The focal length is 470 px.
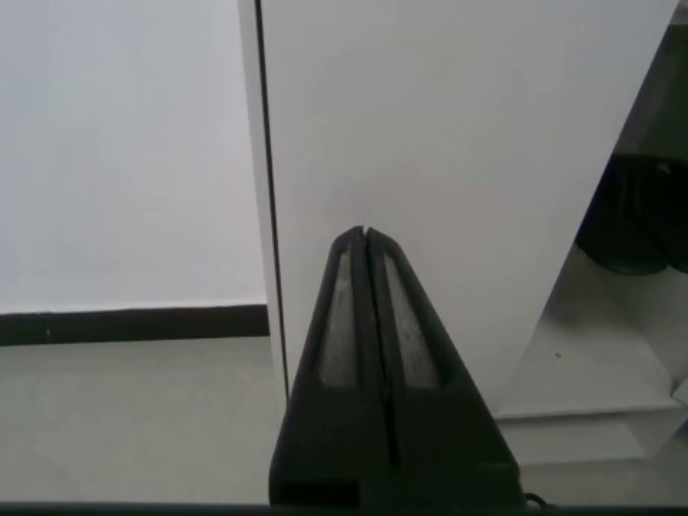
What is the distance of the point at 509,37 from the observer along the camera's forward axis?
0.268 m

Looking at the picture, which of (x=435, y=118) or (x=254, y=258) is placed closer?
(x=435, y=118)

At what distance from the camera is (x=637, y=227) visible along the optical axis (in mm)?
462

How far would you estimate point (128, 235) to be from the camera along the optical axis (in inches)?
25.88

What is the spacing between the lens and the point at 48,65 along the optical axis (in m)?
0.508

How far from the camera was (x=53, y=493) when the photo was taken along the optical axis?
580mm

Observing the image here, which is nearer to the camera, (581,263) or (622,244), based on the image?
(622,244)

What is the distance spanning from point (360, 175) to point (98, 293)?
576 millimetres

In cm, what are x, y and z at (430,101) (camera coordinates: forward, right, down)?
(28.5, 5.2, -9.4)

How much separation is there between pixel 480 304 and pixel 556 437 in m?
0.374

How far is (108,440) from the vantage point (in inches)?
25.41

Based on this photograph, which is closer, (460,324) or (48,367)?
(460,324)

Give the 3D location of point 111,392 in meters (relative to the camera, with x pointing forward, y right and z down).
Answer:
(0.700, -0.357, 0.205)

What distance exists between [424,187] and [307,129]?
0.300ft

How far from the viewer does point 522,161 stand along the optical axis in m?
0.321

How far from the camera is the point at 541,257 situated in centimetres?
38.3

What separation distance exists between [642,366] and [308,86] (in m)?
0.575
